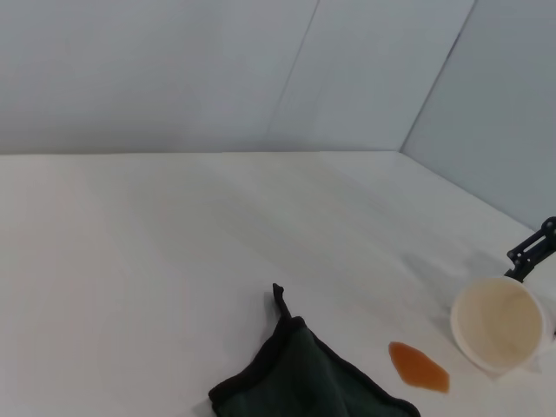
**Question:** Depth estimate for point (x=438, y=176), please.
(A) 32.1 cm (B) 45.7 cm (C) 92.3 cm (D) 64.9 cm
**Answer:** C

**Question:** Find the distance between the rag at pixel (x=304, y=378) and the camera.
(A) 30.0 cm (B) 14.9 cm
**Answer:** A

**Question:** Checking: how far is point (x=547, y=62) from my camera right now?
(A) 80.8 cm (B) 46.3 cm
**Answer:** A

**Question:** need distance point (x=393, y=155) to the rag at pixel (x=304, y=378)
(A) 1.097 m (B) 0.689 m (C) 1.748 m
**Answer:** B

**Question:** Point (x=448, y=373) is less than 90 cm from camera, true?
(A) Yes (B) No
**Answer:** A

